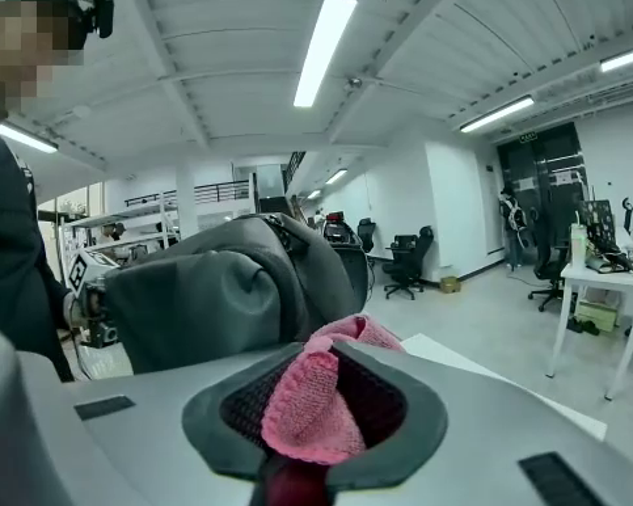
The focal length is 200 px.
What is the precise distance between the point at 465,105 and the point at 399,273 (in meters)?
3.054

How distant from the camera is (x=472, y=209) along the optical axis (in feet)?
10.019

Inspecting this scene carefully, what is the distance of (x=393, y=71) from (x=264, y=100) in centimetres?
164.2

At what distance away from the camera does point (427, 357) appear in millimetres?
522

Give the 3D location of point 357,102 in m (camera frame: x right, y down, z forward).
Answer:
(0.512, -1.889, 2.094)

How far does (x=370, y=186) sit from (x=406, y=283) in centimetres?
243.2

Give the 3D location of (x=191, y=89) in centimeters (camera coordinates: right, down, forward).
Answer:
(-139.9, -180.3, 159.0)

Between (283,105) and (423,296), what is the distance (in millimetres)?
3454

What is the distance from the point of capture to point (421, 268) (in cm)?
291.3

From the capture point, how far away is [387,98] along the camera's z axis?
2.269 meters

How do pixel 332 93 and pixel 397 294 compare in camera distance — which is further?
pixel 397 294

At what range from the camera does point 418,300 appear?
2.718 metres

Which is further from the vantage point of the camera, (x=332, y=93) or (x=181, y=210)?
(x=181, y=210)

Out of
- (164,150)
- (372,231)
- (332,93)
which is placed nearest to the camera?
(332,93)

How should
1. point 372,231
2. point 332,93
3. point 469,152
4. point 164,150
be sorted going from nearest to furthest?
point 332,93
point 164,150
point 469,152
point 372,231

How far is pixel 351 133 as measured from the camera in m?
3.243

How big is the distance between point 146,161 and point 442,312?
16.390 feet

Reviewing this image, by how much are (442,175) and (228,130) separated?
3.558 metres

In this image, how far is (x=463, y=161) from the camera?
2.971 metres

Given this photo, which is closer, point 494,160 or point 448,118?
point 448,118

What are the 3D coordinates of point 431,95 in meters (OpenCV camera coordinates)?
(1.665, -2.260, 2.124)

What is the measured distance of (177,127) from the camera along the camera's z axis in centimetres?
221.3

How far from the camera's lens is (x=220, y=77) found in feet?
5.087
